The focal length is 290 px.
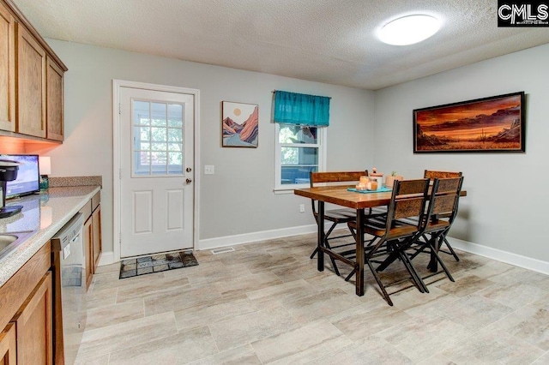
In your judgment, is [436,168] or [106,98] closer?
[106,98]

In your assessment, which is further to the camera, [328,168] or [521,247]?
[328,168]

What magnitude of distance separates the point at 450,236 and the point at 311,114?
101 inches

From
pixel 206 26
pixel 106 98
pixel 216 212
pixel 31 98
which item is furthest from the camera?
pixel 216 212

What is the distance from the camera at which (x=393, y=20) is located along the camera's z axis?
2418 millimetres

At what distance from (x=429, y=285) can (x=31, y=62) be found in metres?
3.70

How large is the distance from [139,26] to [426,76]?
12.1 feet

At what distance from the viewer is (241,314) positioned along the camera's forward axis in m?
2.17

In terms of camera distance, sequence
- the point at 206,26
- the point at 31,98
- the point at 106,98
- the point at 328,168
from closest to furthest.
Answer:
the point at 31,98 < the point at 206,26 < the point at 106,98 < the point at 328,168

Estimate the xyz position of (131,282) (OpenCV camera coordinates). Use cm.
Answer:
(-134, 94, 268)

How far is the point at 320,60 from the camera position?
11.2ft

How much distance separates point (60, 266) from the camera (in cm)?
136

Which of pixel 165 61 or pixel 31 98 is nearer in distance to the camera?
pixel 31 98

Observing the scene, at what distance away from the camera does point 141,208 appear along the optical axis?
3.32 meters

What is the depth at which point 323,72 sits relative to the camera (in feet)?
12.8

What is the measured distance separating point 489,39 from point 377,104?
2.13 metres

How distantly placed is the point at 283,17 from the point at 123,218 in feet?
8.79

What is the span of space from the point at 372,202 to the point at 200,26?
2146 millimetres

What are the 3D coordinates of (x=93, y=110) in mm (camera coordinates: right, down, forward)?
(-1929, -771, 3033)

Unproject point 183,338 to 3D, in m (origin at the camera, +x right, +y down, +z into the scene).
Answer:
(-0.60, 1.02, 1.87)

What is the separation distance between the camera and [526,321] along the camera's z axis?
2059mm

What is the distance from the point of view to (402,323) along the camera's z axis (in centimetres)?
204

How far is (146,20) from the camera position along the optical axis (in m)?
2.45
